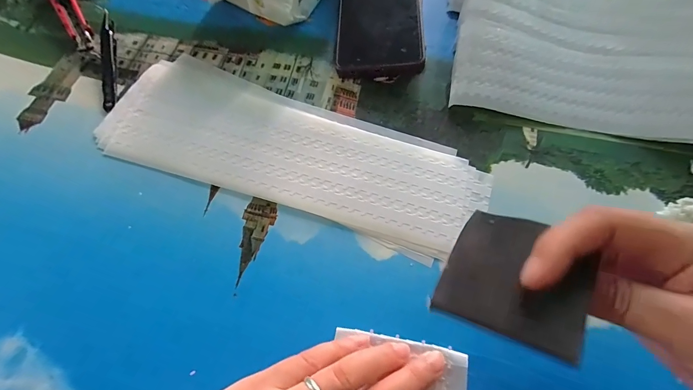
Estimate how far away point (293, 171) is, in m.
0.26
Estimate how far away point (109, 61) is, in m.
0.29
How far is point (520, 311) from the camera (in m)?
0.15
